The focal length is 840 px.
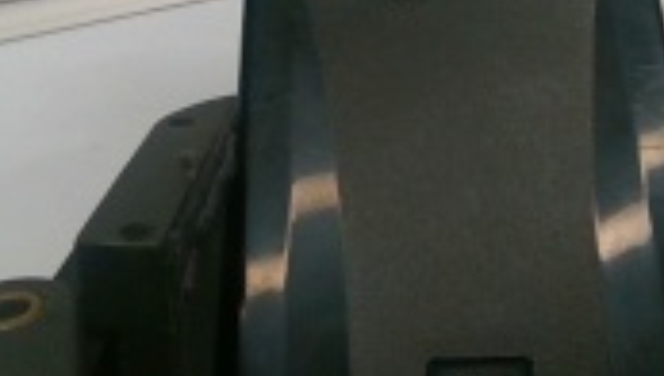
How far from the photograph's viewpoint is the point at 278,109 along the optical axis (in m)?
0.085

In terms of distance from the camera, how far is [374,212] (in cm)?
7.9

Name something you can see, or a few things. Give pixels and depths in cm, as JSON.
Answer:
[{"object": "eraser", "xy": [458, 266], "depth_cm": 7.7}]

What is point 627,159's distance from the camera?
0.080 meters

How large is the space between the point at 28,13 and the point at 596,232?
0.474 feet

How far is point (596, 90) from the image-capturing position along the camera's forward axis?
0.274ft

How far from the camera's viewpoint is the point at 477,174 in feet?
0.263

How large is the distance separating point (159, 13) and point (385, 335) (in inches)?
4.99

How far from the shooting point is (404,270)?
7.7 cm

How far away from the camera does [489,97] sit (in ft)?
0.274

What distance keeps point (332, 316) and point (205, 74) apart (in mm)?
109

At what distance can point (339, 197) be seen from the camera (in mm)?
80

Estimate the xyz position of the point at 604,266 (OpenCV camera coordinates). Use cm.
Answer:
(2.5, 0.7, 7.6)

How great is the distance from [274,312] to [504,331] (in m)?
0.021

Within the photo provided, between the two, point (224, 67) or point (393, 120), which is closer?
point (393, 120)

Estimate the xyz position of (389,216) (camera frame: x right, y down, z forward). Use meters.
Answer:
(0.006, 0.003, 0.079)

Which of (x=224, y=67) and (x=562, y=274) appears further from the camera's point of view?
(x=224, y=67)
